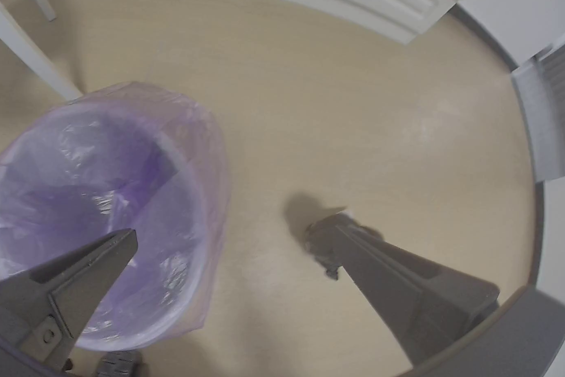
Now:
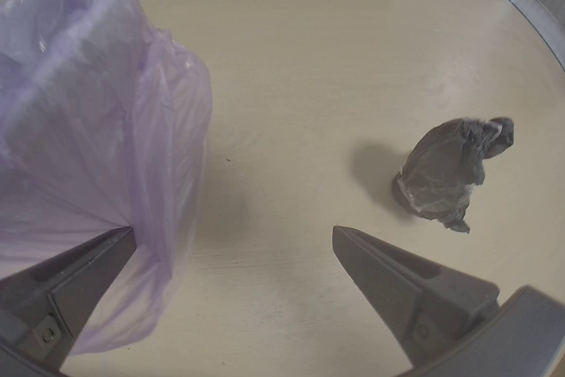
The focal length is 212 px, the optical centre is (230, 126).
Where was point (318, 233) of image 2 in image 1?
[250, 243]
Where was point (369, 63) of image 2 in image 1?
[337, 128]
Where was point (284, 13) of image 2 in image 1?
[288, 54]
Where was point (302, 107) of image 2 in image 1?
[269, 154]
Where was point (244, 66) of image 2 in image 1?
[237, 104]
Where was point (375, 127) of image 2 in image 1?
[315, 183]
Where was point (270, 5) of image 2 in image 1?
[279, 41]
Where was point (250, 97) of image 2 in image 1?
[234, 134]
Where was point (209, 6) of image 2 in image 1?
[225, 23]
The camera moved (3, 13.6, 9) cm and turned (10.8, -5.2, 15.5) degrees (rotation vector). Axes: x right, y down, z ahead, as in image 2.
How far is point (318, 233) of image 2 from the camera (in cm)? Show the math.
Same point in image 1: (250, 243)
Lens distortion: too large to triangulate
Depth by eye ≈ 22.8 cm
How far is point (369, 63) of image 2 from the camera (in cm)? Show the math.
Same point in image 1: (337, 128)
Lens distortion: too large to triangulate
Depth by eye ≈ 35.3 cm
